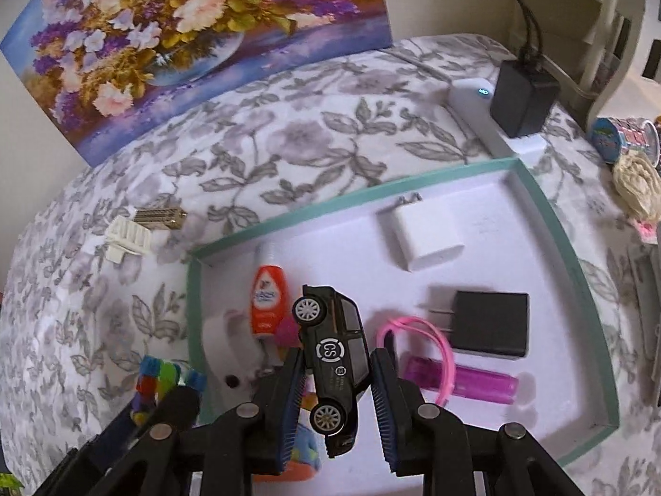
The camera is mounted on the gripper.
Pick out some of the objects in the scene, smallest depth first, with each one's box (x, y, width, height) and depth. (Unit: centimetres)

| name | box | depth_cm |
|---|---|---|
| pink hair tie | [376, 316, 80, 91] | 15.2 |
| black power adapter | [490, 60, 70, 78] | 15.2 |
| black power adapter | [450, 290, 79, 69] | 15.8 |
| purple tube | [401, 356, 117, 49] | 16.3 |
| white power adapter | [392, 193, 72, 79] | 18.8 |
| red glue bottle | [250, 242, 40, 96] | 20.1 |
| white power strip | [449, 78, 98, 80] | 22.4 |

